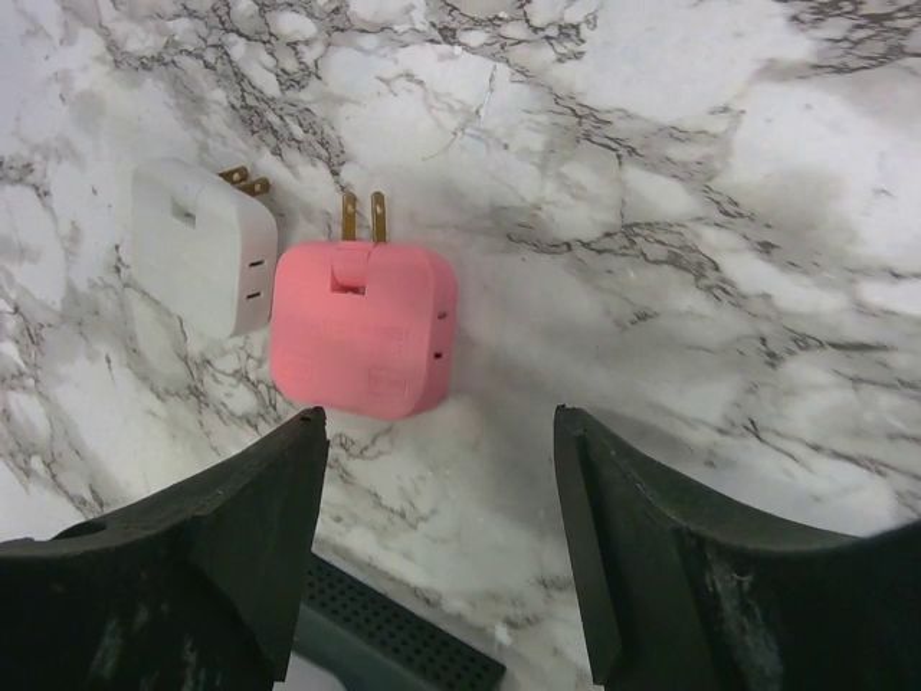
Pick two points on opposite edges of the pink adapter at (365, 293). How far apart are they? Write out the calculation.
Actual size ≈ 7.2 cm
Edge pixels: (353, 411), (377, 192)
Size in the image = √((377 − 353)² + (411 − 192)²) = 220 px
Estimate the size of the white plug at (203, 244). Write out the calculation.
Actual size ≈ 5.9 cm
Edge pixels: (202, 331), (205, 171)
Size in the image = √((205 − 202)² + (331 − 171)²) = 160 px
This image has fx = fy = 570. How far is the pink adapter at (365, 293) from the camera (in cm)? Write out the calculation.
Distance from the camera = focal length × actual size ÷ size in the image = 570 × 7.2 ÷ 220 = 18.7 cm
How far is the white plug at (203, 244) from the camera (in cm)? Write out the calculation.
Distance from the camera = focal length × actual size ÷ size in the image = 570 × 5.9 ÷ 160 = 21.0 cm
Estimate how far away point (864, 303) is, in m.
0.137
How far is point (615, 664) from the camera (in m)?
0.098
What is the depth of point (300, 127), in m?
0.213
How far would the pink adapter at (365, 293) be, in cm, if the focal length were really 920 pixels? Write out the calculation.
Distance from the camera = focal length × actual size ÷ size in the image = 920 × 7.2 ÷ 220 = 30.1 cm
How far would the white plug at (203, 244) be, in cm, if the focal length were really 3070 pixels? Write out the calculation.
Distance from the camera = focal length × actual size ÷ size in the image = 3070 × 5.9 ÷ 160 = 113.2 cm
